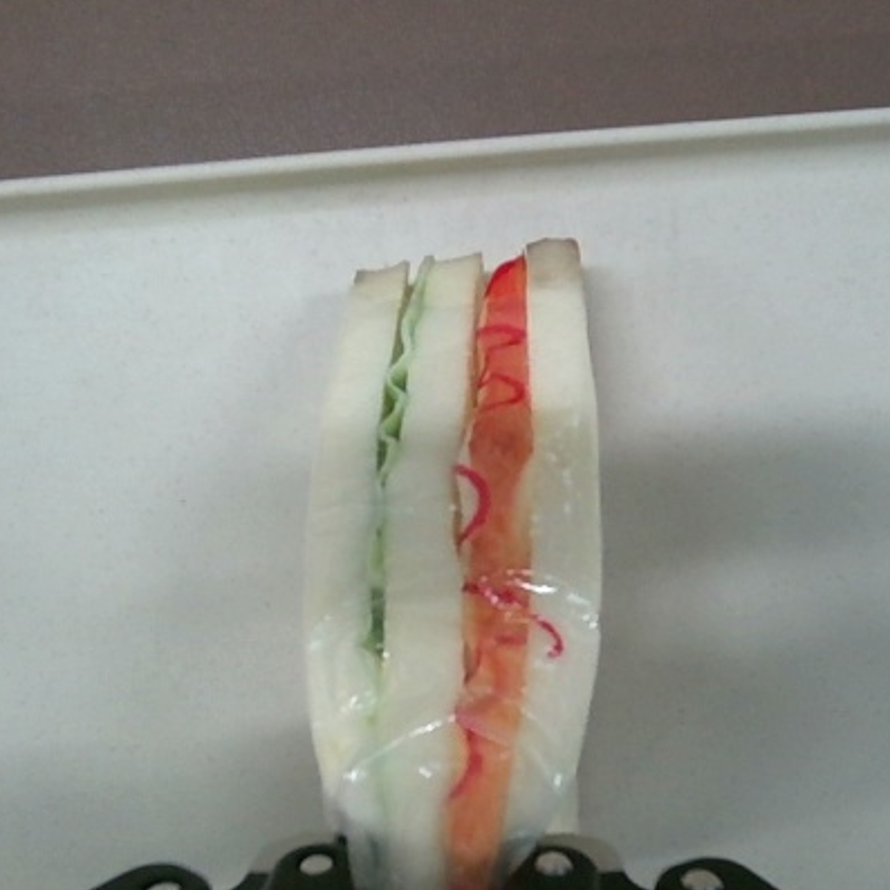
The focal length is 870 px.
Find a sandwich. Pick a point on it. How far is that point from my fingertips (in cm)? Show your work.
Where the fingertips would meet: pixel (450, 797), depth ≈ 16.3 cm
Sandwich: pixel (458, 619), depth ≈ 12.6 cm
Ahead = object depth − fingertip depth = 12.6 − 16.3 = -3.7 cm
Right of the fingertips ≈ 0.4 cm
Down from the fingertips ≈ -3.8 cm
Total distance = √(ahead² + right² + down²) = √((-3.7)² + 0.4² + (-3.8)²) = 5.3 cm
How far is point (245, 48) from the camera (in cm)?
19.0
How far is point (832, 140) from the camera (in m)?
0.20
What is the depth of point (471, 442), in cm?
13.5
